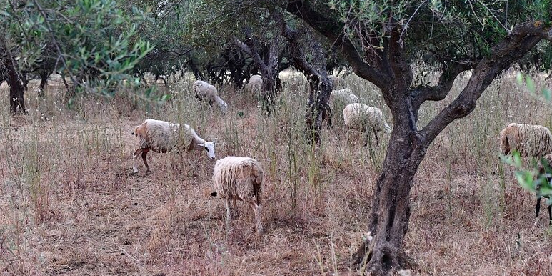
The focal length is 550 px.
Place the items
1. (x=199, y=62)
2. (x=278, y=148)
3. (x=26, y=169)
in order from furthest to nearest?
(x=199, y=62) > (x=278, y=148) > (x=26, y=169)

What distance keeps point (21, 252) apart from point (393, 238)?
3.23 meters

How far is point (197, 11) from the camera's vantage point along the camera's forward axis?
575cm

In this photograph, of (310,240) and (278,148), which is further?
(278,148)

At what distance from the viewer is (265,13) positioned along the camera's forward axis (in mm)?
5320

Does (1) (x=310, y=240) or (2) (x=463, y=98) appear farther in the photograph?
(1) (x=310, y=240)

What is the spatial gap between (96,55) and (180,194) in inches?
182

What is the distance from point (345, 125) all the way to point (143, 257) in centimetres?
538

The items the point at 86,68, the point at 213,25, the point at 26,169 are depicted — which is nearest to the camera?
the point at 86,68

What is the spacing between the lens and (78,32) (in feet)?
8.44

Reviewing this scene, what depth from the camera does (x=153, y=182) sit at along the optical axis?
7806 mm

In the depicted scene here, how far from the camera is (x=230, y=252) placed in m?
5.10

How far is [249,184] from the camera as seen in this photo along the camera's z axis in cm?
562

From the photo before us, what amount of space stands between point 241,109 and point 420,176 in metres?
7.76

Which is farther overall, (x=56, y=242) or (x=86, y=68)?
(x=56, y=242)

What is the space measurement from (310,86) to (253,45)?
13.4ft

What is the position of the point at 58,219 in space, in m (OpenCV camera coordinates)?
(-2.40, 0.91, 6.11)

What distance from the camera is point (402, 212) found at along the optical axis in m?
4.64

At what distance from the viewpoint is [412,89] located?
488 centimetres

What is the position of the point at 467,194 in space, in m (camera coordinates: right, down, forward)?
(2.32, 0.69, 6.75)

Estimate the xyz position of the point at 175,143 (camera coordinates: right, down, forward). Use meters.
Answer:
(-1.48, 0.08, 8.12)

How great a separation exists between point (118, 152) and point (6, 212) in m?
3.22

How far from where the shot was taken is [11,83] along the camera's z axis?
13.1 m
